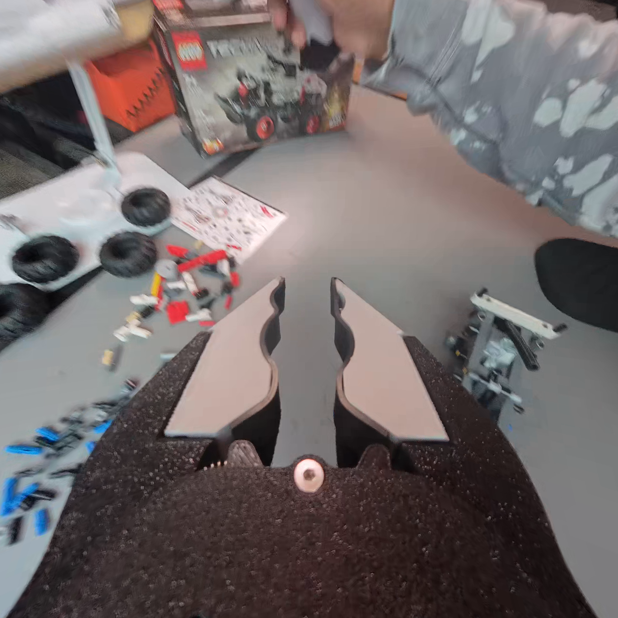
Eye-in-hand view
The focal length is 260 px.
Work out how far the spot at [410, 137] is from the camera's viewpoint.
Approximately 47.5 cm
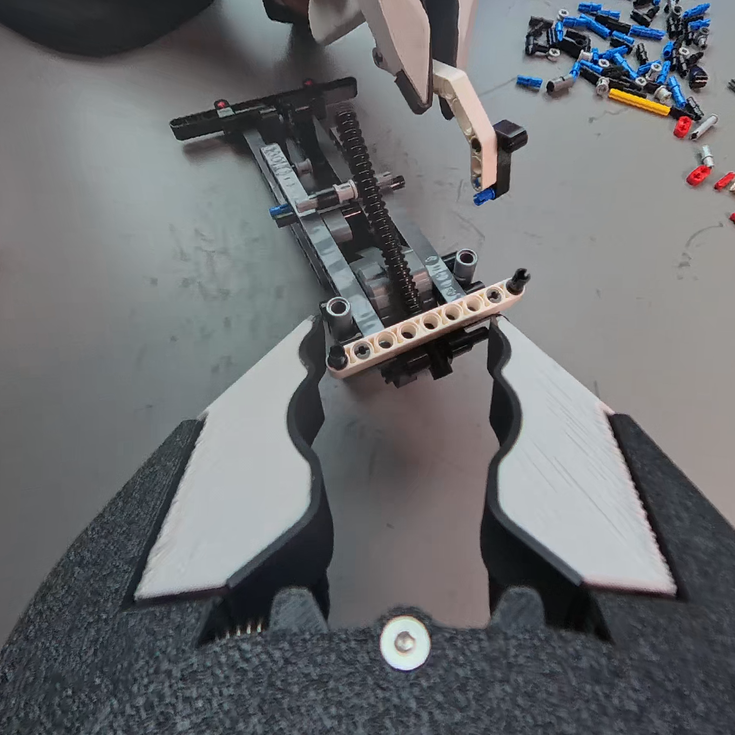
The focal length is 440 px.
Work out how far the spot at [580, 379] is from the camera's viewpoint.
Approximately 19.6 cm
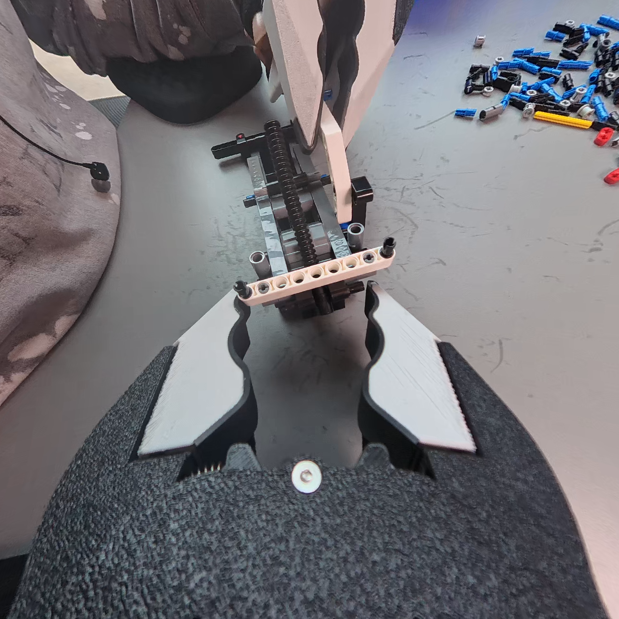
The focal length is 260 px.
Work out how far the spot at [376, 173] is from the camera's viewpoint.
Approximately 21.2 cm
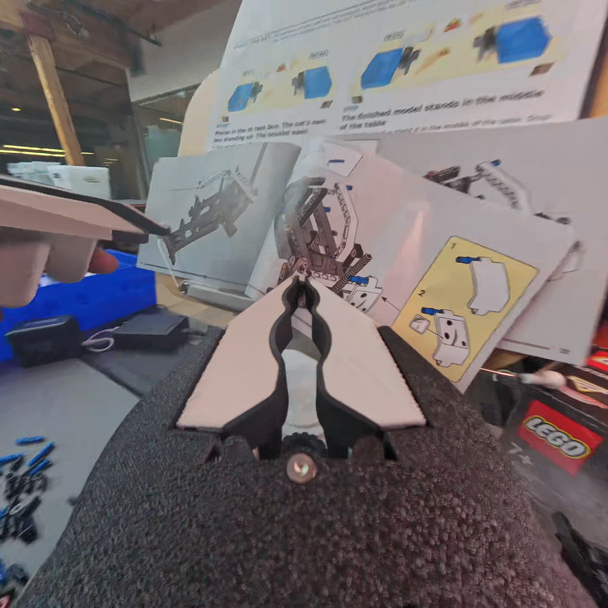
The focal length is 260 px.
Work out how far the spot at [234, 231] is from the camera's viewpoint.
Approximately 22.9 cm
